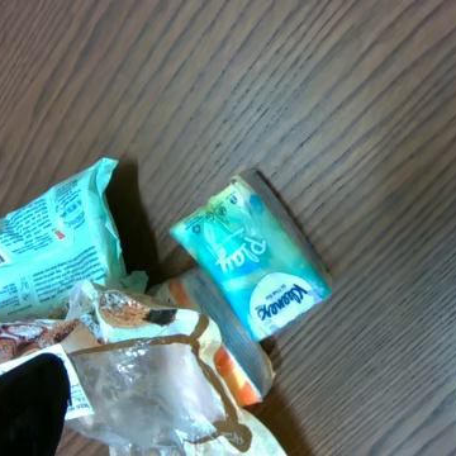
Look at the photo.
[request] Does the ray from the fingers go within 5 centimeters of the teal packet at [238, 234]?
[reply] Yep.
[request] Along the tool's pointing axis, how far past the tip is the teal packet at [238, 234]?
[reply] 10.6 centimeters.
